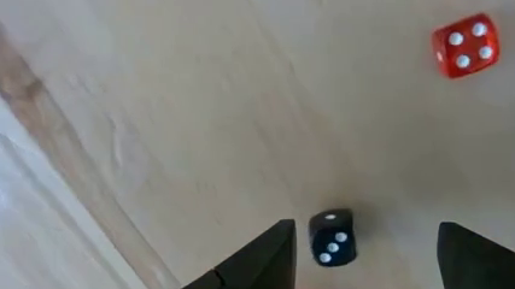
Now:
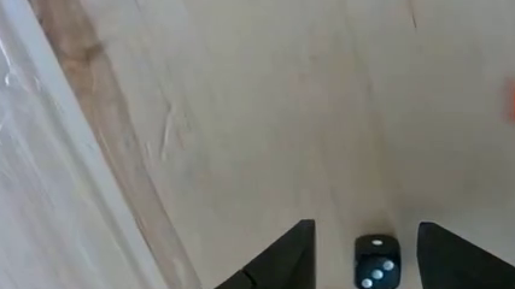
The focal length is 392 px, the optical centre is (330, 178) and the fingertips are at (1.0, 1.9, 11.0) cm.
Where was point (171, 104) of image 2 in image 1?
[115, 122]
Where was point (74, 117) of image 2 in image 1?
[31, 152]
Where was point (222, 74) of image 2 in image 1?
[154, 85]
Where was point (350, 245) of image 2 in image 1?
[306, 224]
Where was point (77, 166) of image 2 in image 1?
[46, 197]
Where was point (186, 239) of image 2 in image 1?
[158, 246]
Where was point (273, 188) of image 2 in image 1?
[228, 183]
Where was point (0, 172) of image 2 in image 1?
out of view
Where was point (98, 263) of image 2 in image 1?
[83, 282]
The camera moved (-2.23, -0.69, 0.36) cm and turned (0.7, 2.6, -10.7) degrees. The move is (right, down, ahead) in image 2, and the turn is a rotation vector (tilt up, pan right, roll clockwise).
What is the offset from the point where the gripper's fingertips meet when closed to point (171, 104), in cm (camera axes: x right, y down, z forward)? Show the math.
In image 1: (115, 122)
Lens distortion: small
Corrected for the turn = (115, 122) rotated by (-0.7, -2.6, 10.7) degrees = (106, 84)
Parallax in x = 106 - 171 = -65 px
Pixels from centre = 106 - 330 = -224 px
Depth = (focal length * move right - pixels from centre * move ahead) / parallax = (392 * (-2.23) - (-224) * 0.36) / (-65) = (-874.16 - (-80.64)) / (-65) = -793.52 / (-65) = 12.2 cm
Right of the camera = (x - centre x) * depth / focal length = (171 - 330) * 12.2 / 392 = -4.9 cm
Down from the camera = (y - centre y) * depth / focal length = (104 - 178) * 12.2 / 392 = -2.3 cm
Offset = (right, down, depth) - fingertips = (-4.9, -2.3, 12.2) - (1.0, 1.9, 11.0) = (-5.9, -4.2, 1.2) cm
Would closing now pinch that exact spot? no
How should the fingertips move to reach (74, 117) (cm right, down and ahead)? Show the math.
In image 1: (31, 152)
Lens distortion: small
Corrected for the turn = (31, 152) rotated by (-0.7, -2.6, 10.7) degrees = (13, 97)
Parallax in x = 13 - 74 = -61 px
Pixels from centre = 13 - 330 = -317 px
Depth = (focal length * move right - pixels from centre * move ahead) / parallax = (392 * (-2.23) - (-317) * 0.36) / (-61) = (-874.16 - (-114.12)) / (-61) = -760.04 / (-61) = 12.5 cm
Right of the camera = (x - centre x) * depth / focal length = (74 - 330) * 12.5 / 392 = -8.2 cm
Down from the camera = (y - centre y) * depth / focal length = (117 - 178) * 12.5 / 392 = -1.9 cm
Offset = (right, down, depth) - fingertips = (-8.2, -1.9, 12.5) - (1.0, 1.9, 11.0) = (-9.2, -3.8, 1.5) cm
Would closing now pinch that exact spot? no
